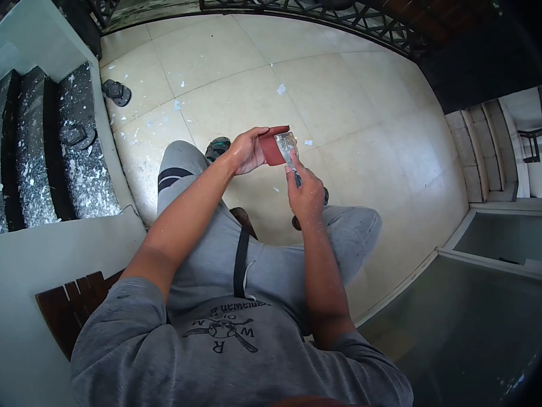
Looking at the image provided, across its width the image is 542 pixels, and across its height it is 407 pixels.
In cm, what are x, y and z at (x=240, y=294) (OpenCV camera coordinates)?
(-6.6, 20.8, 44.2)

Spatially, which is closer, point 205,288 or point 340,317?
point 340,317

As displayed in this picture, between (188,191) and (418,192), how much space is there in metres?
1.62

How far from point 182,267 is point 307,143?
0.93 meters

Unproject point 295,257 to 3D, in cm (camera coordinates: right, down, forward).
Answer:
(6.3, 13.3, 50.6)

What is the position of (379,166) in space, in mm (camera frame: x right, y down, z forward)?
(731, -247, 1256)

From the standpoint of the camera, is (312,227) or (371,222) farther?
(371,222)

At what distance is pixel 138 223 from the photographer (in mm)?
902

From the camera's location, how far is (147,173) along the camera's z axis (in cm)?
95.5

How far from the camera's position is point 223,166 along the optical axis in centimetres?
44.2

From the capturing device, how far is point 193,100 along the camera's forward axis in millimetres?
1000

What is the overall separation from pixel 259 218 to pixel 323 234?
1.970 feet

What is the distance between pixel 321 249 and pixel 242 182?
0.71m

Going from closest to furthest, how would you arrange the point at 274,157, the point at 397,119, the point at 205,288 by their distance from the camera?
the point at 205,288 → the point at 274,157 → the point at 397,119

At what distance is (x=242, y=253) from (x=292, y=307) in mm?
187

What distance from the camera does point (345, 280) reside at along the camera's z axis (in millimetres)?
504

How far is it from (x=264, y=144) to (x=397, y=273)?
135.4 cm

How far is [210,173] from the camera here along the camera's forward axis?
433 mm

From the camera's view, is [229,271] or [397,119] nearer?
[229,271]

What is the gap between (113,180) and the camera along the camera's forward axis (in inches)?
30.26

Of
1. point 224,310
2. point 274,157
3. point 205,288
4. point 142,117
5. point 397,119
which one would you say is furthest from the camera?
point 397,119

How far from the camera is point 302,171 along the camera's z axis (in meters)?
0.48

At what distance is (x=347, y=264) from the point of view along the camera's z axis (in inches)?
19.67
